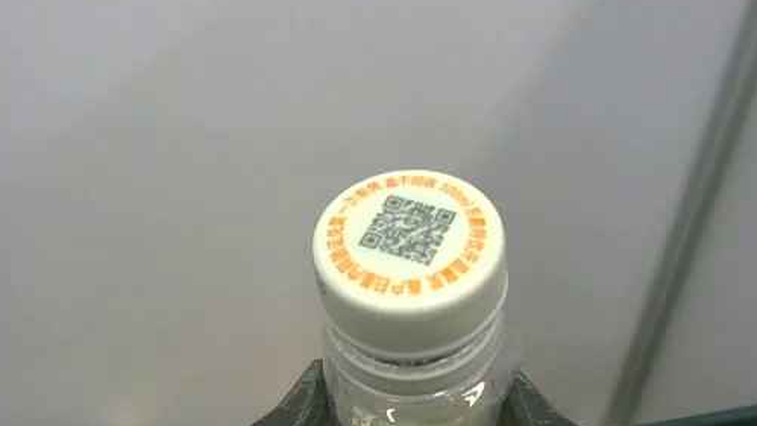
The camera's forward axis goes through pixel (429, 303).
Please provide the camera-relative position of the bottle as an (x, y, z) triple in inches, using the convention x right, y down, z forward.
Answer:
(-0.1, 0.3, 3.8)
